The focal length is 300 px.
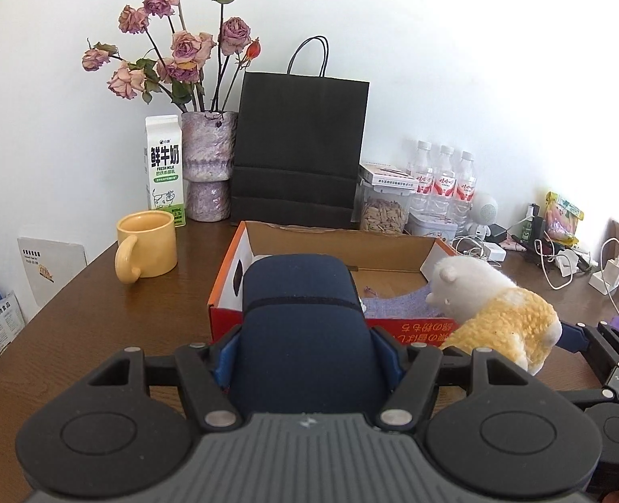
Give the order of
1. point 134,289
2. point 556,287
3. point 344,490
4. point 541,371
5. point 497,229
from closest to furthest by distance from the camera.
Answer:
point 344,490
point 541,371
point 134,289
point 556,287
point 497,229

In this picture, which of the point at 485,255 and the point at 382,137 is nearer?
the point at 485,255

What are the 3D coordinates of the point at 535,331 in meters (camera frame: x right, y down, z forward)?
(0.138, 0.048, 0.140)

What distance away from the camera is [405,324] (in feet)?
0.88

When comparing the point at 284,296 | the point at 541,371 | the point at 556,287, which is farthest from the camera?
the point at 556,287

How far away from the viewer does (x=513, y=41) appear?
1.688 ft

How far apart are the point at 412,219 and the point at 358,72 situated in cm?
35.8

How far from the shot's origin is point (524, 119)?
0.61m

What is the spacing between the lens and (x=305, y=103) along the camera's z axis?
531 millimetres

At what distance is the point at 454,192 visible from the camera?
0.66m

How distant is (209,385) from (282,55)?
694 mm

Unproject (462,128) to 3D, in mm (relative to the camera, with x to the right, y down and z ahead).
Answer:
(378, -307, 631)

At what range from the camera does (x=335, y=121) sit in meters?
0.54

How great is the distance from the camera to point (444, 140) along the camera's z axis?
0.65 meters

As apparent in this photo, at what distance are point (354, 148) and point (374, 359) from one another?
510mm

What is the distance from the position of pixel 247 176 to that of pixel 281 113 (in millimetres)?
145

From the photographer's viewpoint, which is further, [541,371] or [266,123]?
[266,123]

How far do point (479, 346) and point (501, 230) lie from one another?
71.1 centimetres

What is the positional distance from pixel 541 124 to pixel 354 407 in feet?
3.02

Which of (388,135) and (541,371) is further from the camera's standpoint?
(388,135)

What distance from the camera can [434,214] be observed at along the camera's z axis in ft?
2.16

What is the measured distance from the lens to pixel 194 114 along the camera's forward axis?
0.52 meters

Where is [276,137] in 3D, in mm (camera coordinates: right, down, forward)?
(-65, -225, 559)
